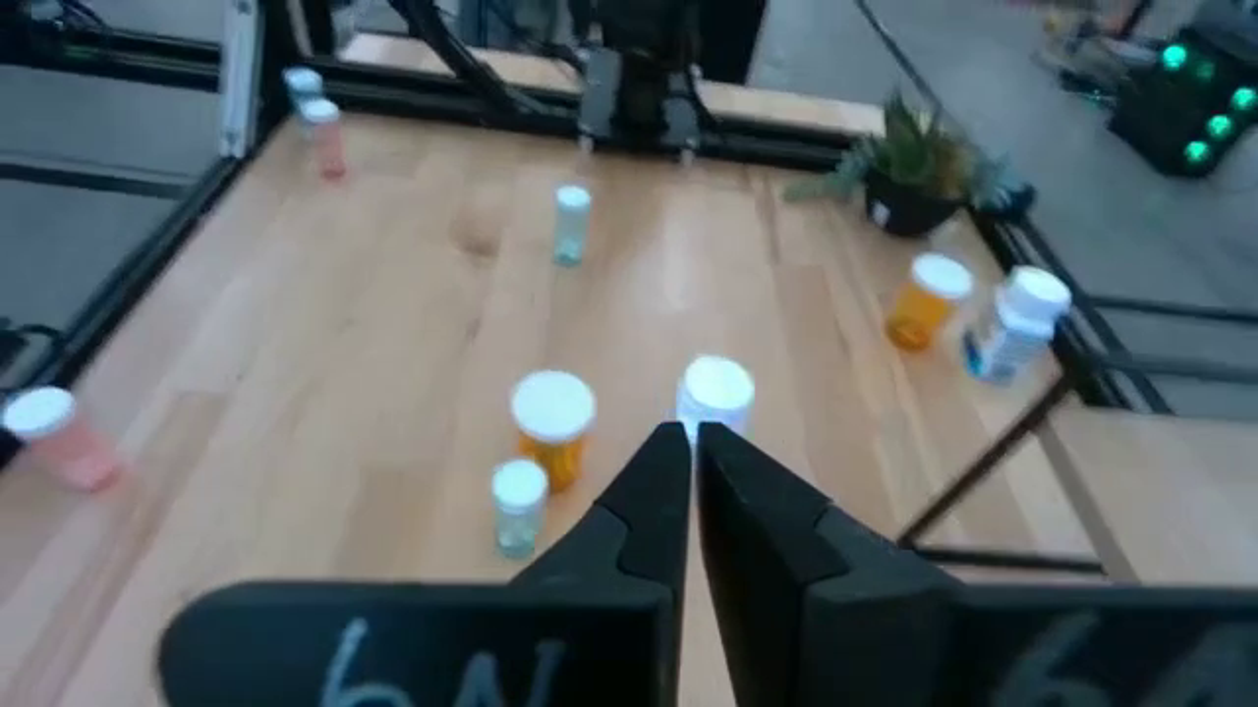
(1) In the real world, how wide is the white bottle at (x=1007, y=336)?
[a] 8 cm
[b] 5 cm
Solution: b
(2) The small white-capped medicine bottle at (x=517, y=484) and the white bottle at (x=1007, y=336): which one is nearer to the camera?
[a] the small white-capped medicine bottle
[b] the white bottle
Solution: a
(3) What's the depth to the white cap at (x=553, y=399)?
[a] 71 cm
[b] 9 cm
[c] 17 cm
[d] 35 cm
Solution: d
